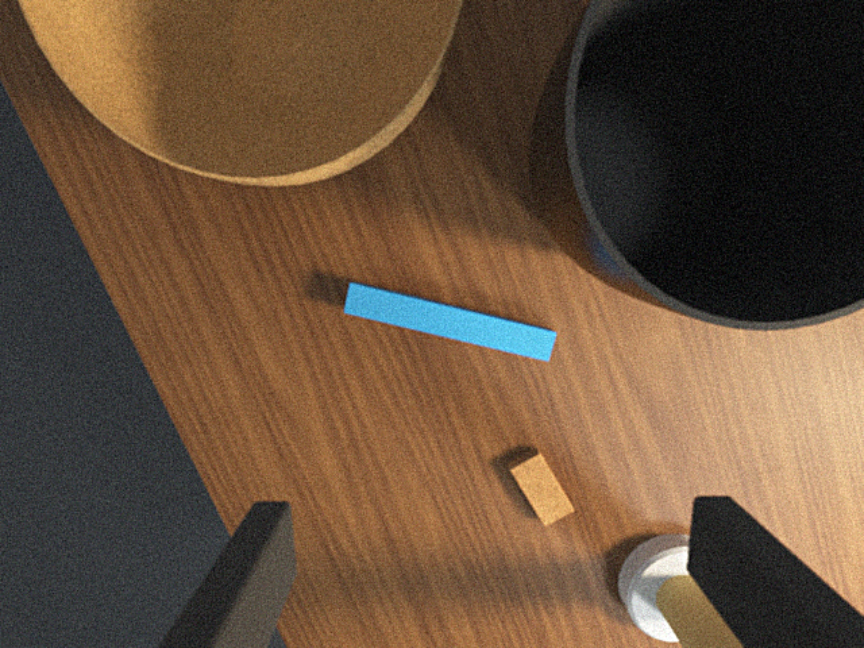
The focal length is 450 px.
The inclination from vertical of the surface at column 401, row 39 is 46 degrees.
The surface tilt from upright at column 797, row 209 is 9 degrees.
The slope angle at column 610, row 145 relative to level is 0 degrees.
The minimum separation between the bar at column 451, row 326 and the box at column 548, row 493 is 3.1 inches.
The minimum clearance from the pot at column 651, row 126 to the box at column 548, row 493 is 5.8 inches.
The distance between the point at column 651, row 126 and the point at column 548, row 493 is 11.3 inches.
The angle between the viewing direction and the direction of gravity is 10 degrees.
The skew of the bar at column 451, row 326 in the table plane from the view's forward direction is 74 degrees.
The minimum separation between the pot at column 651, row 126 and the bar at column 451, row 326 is 2.1 inches.
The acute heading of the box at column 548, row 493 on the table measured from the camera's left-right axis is 59 degrees.
